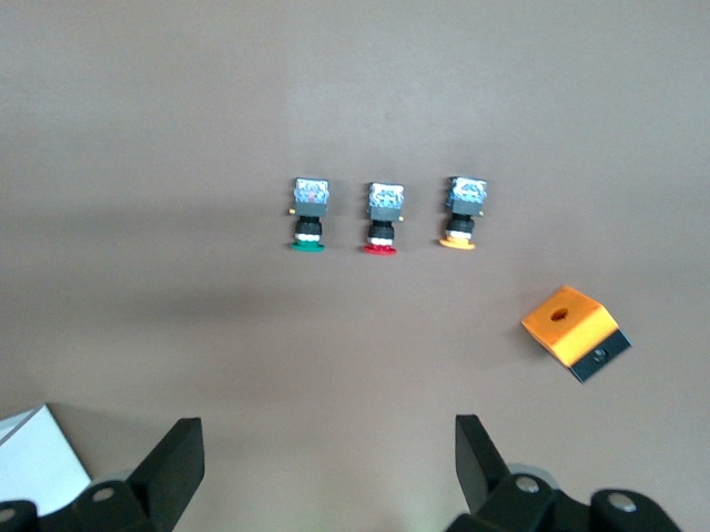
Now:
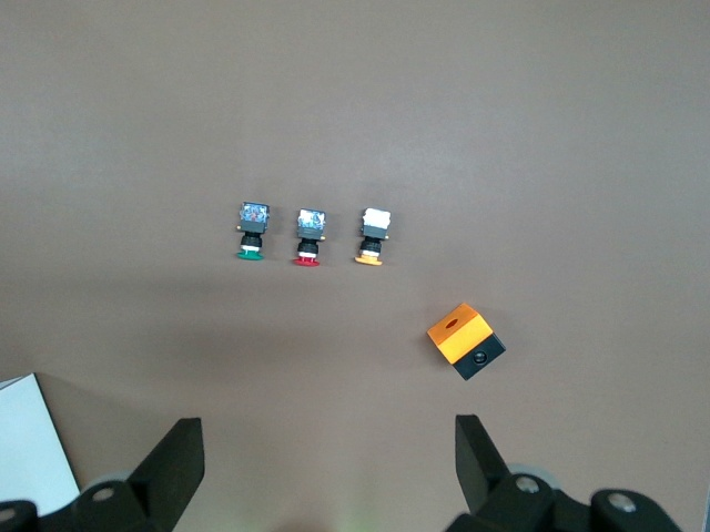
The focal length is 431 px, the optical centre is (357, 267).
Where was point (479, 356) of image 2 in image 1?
[599, 354]
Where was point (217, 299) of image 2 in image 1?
[267, 301]
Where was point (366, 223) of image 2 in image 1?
[456, 197]
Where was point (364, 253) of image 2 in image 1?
[452, 234]
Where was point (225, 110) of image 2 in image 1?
[262, 51]
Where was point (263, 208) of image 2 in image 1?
[323, 185]
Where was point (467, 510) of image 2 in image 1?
on the gripper
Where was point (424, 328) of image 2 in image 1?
[519, 318]
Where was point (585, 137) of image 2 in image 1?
out of view
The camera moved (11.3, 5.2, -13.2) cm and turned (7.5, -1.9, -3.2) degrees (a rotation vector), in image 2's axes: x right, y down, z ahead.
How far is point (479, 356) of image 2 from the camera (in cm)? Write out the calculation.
Match in image 1: (599, 354)
Lens distortion: small
With the camera's turn undone = (599, 354) rotated by (-7.5, 1.9, 3.2) degrees = (621, 432)
Shift in x = 621 - 479 = 142 px
Pixels from centre = 621 - 357 = 264 px
Depth = (focal length × move right - pixels from centre × move ahead) / shift = (431 × 11.3 - 264 × (-13.2)) / 142 = (4870.3 - (-3484.8)) / 142 = 8355.1 / 142 = 58.8 cm
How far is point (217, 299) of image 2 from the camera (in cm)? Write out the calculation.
Match in image 1: (267, 301)
Lens distortion: small
With the camera's turn undone = (267, 301) rotated by (-7.5, 1.9, 3.2) degrees = (277, 353)
Shift in x = 277 - 217 = 60 px
Pixels from centre = 277 - 357 = -80 px
Depth = (focal length × move right - pixels from centre × move ahead) / shift = (431 × 11.3 - (-80) × (-13.2)) / 60 = (4870.3 - 1056) / 60 = 3814.3 / 60 = 63.6 cm
